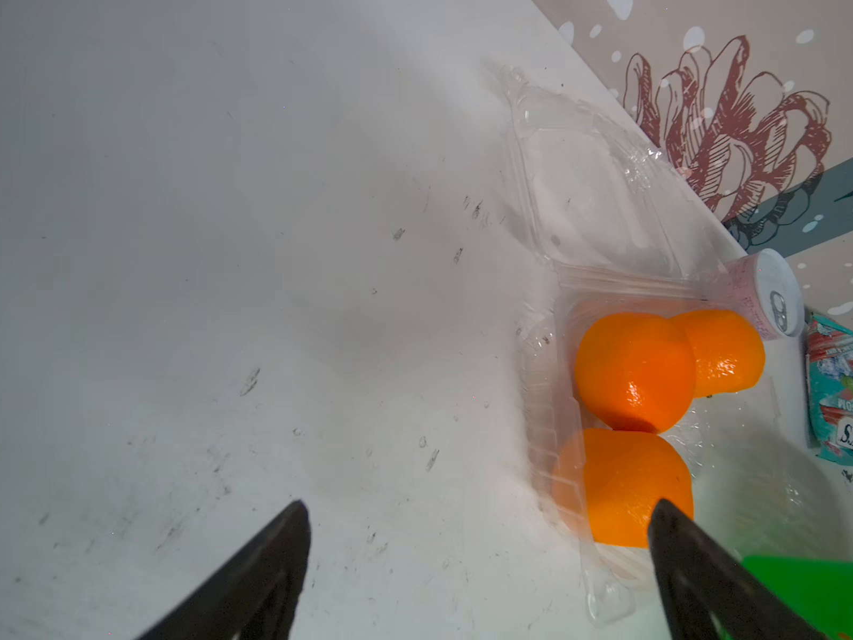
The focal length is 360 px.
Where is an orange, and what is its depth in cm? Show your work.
Pixel: (634, 369)
Edge pixels: (574, 367), (695, 376)
Apparent span = sqrt((695 - 574)**2 + (376 - 367)**2) = 121 px
Physical span ~ 7.1 cm
Depth = focal length * physical span / apparent span = 360 * 7.1 / 121 = 21.1 cm
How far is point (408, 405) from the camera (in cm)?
20.1
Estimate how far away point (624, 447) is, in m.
0.191
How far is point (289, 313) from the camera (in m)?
0.182
